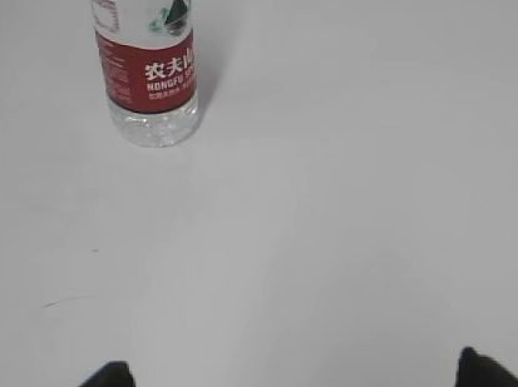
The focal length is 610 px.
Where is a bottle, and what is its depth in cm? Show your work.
Position in the image: (142, 24)
Endpoints: (103, 68), (195, 63)
Size in the image = sqrt((195 - 103)**2 + (68 - 63)**2) = 92 px
Actual size ~ 6.0 cm
Distance from the camera = focal length * actual size / size in the image = 610 * 6.0 / 92 = 39.8 cm
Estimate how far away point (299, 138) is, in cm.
47.7
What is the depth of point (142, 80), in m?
0.41
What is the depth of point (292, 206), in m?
0.44
